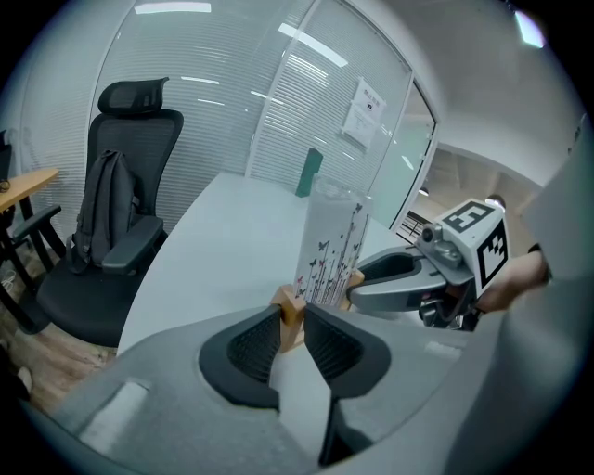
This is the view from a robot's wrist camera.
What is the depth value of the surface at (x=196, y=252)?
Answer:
17.7 centimeters.
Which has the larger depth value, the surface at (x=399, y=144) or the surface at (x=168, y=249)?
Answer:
The surface at (x=399, y=144).
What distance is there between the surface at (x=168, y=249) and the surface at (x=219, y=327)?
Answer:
16.2 centimeters.
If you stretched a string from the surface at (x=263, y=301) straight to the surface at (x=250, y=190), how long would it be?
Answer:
48.6 centimeters.
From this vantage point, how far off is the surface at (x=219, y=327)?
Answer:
7.0 centimeters.
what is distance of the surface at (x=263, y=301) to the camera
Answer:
15.4 centimeters.
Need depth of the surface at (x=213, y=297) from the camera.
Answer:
13.4 centimeters.
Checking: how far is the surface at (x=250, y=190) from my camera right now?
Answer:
53.9 centimeters.
